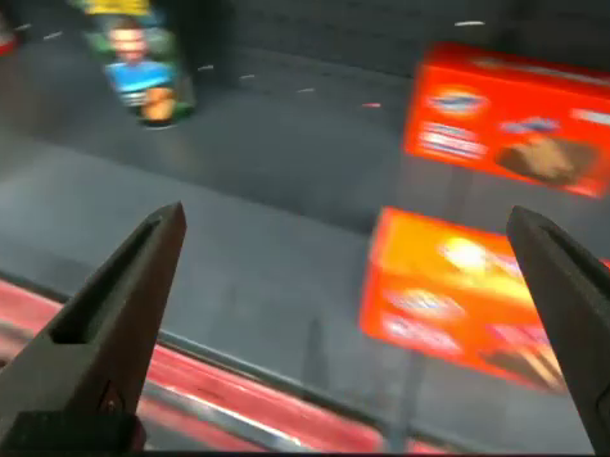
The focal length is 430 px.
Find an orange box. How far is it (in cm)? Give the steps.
Pixel: (524, 120)
Edge pixels: (526, 180), (549, 64)
Size in the image = √((549 - 526)² + (180 - 64)²) = 118 px
Actual size ≈ 10.5 cm
Distance from the camera = focal length · actual size / size in the image = 430 · 10.5 / 118 = 38.3 cm
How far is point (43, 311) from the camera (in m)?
0.330
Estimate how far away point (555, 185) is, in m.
0.406
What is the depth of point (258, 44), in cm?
49.4
